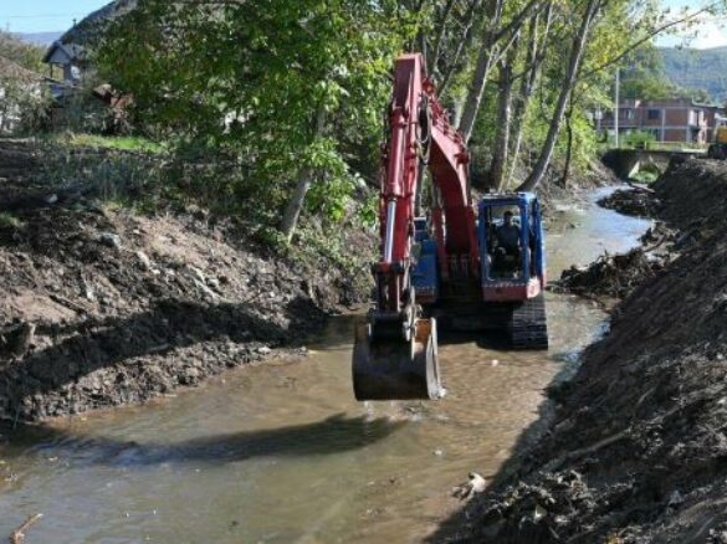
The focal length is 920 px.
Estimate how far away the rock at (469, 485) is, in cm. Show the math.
Endpoints: (482, 475), (458, 499)
Physical size ≈ 30.7 cm
Size in the image = √((482 - 458)² + (499 - 475)²) = 34 px
Distance = focal length · physical size / size in the image = 920 · 30.7 / 34 = 830.7 cm
